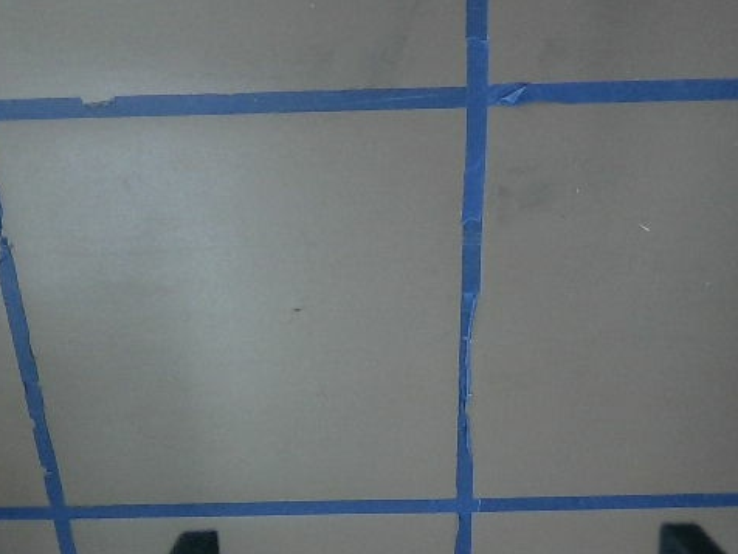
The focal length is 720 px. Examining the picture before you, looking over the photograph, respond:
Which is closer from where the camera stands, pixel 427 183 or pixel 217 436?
pixel 427 183

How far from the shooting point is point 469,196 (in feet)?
1.174

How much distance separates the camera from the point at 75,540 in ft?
1.430

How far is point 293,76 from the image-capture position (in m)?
0.339

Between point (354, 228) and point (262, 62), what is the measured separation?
0.297 ft

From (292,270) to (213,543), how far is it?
238 mm

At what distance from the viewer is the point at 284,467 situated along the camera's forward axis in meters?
0.416

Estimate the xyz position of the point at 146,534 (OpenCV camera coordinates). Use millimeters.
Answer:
(-134, 155, 433)

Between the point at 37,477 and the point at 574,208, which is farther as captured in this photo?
the point at 37,477

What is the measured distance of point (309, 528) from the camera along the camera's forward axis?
430 mm

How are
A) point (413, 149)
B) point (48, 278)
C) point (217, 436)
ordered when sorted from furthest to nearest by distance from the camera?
point (217, 436)
point (48, 278)
point (413, 149)

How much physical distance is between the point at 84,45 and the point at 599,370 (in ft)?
1.006

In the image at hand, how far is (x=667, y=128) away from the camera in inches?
13.55

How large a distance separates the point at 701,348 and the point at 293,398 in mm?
223

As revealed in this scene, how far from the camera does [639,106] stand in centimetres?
34.1

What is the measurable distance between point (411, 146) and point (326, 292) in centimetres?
8.8

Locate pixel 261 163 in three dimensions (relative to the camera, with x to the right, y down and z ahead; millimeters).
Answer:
(-53, -55, 354)

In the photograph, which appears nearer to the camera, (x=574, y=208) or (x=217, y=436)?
(x=574, y=208)

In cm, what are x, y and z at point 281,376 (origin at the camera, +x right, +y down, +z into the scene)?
(-4.8, 5.4, 39.5)

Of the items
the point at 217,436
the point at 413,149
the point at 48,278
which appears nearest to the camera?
the point at 413,149

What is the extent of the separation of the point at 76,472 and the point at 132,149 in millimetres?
195

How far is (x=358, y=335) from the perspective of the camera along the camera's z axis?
386mm

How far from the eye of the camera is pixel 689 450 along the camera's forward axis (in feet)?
1.333
